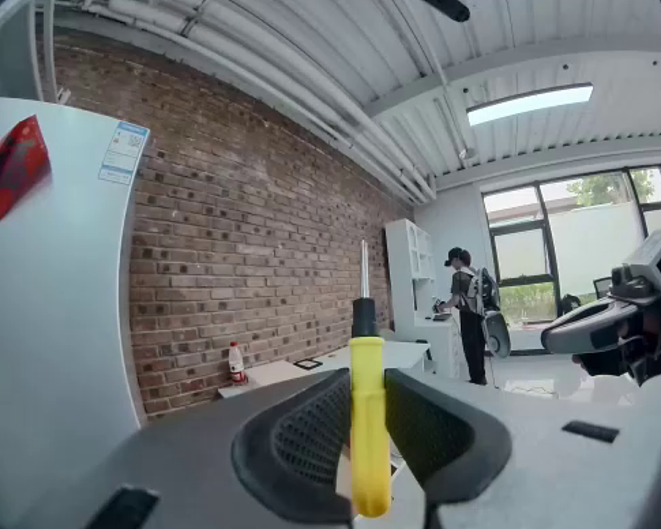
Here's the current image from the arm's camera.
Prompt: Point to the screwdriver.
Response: x=367, y=411

